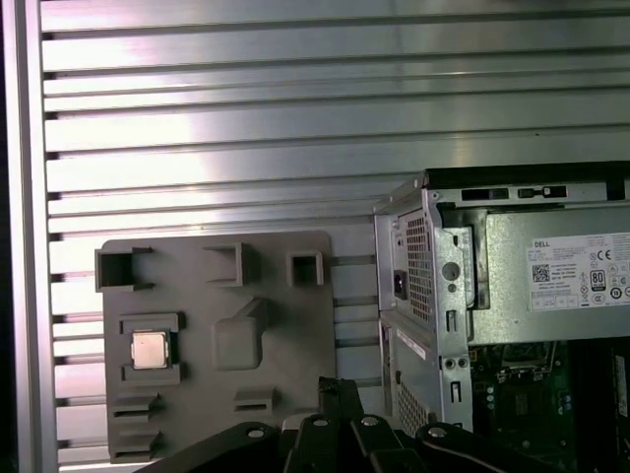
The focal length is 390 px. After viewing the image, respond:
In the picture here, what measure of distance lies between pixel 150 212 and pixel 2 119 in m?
0.183

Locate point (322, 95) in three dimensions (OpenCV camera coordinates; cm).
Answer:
(0.7, -14.6, 38.9)

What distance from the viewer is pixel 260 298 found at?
0.371 m

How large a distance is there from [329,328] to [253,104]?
23.2 cm

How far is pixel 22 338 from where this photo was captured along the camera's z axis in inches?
14.64

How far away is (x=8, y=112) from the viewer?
379 mm

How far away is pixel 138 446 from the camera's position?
34.2cm

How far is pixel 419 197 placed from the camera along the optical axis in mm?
244

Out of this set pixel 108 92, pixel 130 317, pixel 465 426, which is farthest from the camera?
pixel 108 92

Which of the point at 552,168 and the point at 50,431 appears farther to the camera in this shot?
the point at 50,431

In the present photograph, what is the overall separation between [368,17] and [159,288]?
0.340 meters

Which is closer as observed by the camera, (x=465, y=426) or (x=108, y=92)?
(x=465, y=426)

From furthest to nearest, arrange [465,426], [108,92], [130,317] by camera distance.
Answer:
[108,92] → [130,317] → [465,426]

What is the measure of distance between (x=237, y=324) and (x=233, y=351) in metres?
0.016

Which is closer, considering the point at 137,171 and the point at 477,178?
the point at 477,178

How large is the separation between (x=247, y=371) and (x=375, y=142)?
0.256 meters

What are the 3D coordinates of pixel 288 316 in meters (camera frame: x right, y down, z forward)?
(-0.025, 0.072, 0.374)

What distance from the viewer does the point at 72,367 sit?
37.3 cm

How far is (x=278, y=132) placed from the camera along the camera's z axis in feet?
1.267

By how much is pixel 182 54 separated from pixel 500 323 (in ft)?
1.221

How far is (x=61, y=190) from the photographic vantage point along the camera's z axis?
0.379 metres

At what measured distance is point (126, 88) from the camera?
384 mm

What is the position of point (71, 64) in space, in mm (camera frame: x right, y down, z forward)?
(-243, -176, 383)
